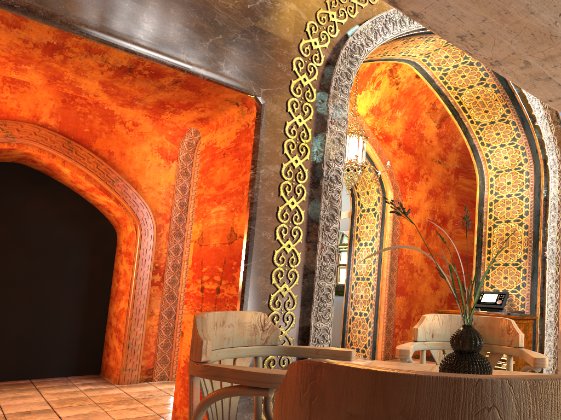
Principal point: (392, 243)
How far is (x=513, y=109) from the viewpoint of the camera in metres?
6.40

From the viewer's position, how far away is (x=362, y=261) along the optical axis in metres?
9.24

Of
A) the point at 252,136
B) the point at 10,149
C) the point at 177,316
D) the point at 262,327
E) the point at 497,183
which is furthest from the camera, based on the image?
the point at 497,183

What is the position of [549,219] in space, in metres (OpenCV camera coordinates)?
(2.18, -0.34, 6.50)

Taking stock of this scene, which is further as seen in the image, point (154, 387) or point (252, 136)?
point (154, 387)

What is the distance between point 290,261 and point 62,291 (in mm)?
4121

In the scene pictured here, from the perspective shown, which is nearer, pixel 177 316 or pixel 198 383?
pixel 198 383

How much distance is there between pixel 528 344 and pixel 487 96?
3458mm

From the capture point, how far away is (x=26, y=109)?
5.12 meters

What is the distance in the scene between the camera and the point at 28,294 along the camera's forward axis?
226 inches

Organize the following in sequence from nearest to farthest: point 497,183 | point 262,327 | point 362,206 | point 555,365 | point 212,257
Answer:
1. point 262,327
2. point 212,257
3. point 555,365
4. point 497,183
5. point 362,206

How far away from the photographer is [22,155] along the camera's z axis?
5.33 metres

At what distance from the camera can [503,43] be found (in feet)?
7.09

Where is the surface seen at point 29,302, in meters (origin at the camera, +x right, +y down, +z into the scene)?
(-4.46, 0.72, 5.74)

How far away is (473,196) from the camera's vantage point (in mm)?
10806

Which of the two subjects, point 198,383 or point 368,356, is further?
point 368,356

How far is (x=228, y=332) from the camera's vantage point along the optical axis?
83.1 inches

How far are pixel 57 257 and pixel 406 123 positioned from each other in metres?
6.07

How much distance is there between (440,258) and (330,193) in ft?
20.6

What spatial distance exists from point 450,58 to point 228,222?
382 cm

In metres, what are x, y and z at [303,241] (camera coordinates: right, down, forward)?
(-0.73, -0.01, 3.81)

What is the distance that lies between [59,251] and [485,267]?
5806mm

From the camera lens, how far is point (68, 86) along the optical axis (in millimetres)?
3519
